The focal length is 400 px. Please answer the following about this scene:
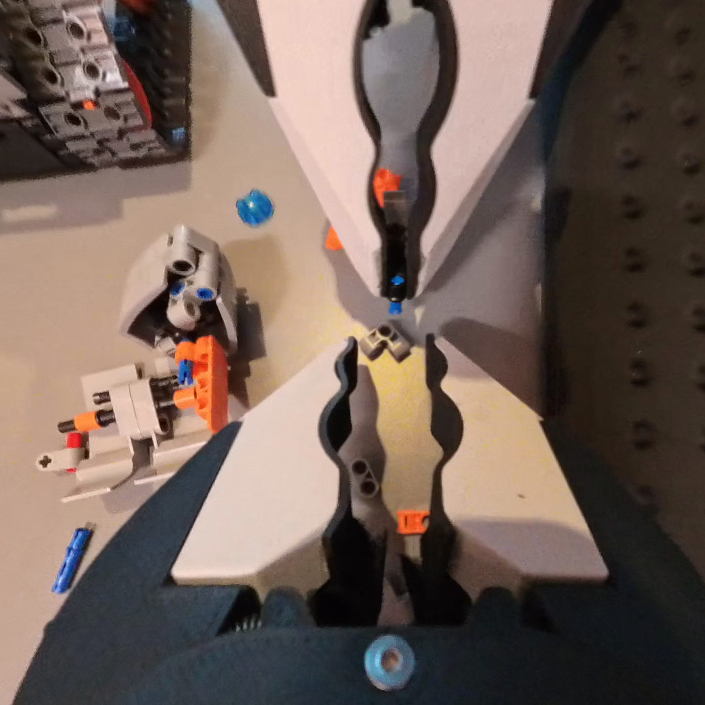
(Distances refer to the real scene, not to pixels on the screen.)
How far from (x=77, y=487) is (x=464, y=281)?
0.568 ft

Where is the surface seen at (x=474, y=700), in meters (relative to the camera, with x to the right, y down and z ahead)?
(0.014, 0.040, 0.042)

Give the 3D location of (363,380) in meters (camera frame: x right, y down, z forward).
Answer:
(0.006, 0.013, 0.169)

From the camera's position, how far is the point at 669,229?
14.5cm

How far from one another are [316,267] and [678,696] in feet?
0.569

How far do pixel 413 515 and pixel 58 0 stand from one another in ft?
0.729

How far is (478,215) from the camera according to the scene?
181mm

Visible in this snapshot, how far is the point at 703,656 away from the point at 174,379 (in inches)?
6.75

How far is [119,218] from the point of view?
0.209 meters

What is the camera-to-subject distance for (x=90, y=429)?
170 mm

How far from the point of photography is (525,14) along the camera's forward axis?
0.087 meters

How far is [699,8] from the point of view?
0.556 ft

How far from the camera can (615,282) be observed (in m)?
0.143

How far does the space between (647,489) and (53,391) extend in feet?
0.782

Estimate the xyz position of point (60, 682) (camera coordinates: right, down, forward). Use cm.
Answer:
(-3.6, 4.2, 5.2)

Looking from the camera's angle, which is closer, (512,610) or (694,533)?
(512,610)

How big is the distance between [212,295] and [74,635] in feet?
0.348

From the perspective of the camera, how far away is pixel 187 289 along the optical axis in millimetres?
144

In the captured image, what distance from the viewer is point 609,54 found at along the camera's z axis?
16.9cm
